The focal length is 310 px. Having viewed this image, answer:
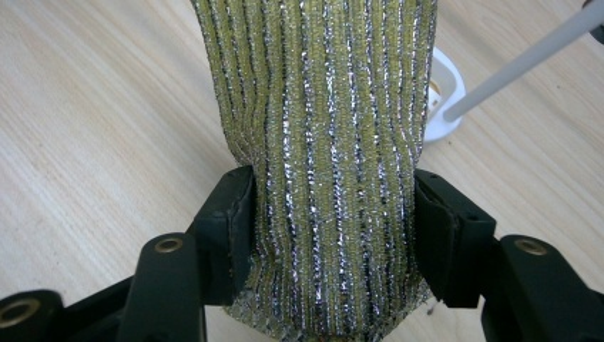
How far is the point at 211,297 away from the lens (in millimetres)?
77

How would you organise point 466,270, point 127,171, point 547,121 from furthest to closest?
1. point 547,121
2. point 127,171
3. point 466,270

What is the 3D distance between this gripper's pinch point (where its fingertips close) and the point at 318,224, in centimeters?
3.3

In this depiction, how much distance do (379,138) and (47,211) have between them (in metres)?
0.169

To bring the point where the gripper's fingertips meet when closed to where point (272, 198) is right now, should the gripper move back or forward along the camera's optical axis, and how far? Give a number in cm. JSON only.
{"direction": "back", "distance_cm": 3.0}

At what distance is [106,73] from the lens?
17.8 cm

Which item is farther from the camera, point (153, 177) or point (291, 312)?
point (153, 177)

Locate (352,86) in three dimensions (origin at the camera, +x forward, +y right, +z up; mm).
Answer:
(78, 13, 22)

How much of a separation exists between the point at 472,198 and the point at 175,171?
0.581 ft

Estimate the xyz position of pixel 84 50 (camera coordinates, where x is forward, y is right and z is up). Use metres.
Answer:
(0.179, -0.126, 0.071)

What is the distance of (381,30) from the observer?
0.078 meters

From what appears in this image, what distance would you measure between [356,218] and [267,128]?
0.108 feet

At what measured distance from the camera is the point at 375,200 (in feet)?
0.265

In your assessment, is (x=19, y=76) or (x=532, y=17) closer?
(x=19, y=76)

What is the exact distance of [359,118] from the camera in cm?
7.9

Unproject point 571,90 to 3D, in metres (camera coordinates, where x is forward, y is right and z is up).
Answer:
(0.226, 0.200, 0.060)

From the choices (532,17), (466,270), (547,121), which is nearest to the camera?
(466,270)

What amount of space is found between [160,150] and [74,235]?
2.33 inches

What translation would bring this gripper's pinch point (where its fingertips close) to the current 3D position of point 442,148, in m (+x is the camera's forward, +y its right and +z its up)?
(0.085, 0.081, 0.023)

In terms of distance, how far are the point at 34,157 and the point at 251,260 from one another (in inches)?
5.88

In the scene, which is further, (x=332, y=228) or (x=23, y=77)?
(x=23, y=77)

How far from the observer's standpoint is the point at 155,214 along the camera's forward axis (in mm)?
162

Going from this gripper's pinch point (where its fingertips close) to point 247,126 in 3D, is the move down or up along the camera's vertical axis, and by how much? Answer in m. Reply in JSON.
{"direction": "up", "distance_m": 0.021}

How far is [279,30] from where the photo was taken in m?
0.077

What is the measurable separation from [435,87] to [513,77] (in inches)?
2.54

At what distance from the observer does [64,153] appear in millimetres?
164

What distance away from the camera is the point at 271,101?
80 mm
